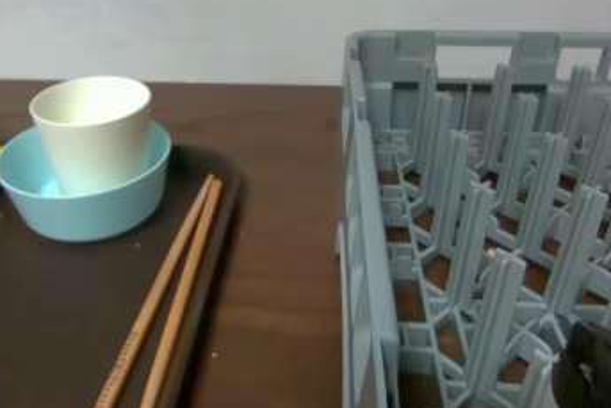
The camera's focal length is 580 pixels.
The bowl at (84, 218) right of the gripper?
no
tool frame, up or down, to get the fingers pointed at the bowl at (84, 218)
down
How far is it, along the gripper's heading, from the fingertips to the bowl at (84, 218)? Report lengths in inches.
9.7
